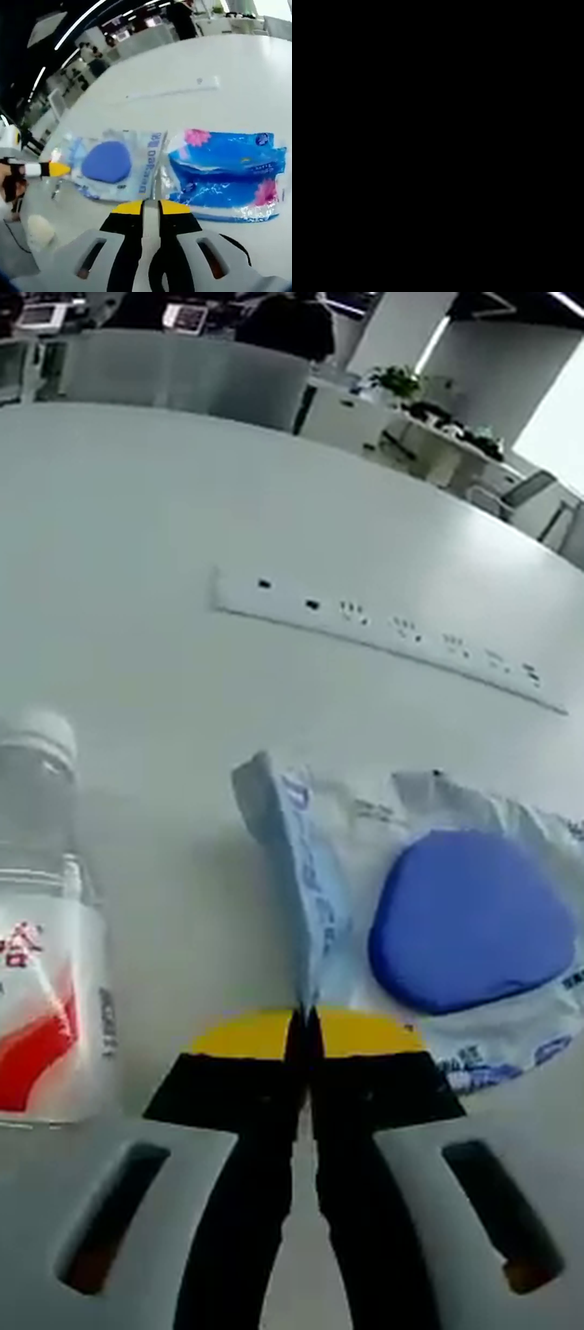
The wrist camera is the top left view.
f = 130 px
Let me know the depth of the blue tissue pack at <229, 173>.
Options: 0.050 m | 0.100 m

0.100 m

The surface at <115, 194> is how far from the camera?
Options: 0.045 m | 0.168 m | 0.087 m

0.168 m

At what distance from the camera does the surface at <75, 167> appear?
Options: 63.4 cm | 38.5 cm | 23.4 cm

23.4 cm

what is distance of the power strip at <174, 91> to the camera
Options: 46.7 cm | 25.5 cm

25.5 cm

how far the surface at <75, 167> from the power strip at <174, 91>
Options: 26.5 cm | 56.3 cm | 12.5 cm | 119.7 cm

26.5 cm

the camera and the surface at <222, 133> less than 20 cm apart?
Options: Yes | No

Yes

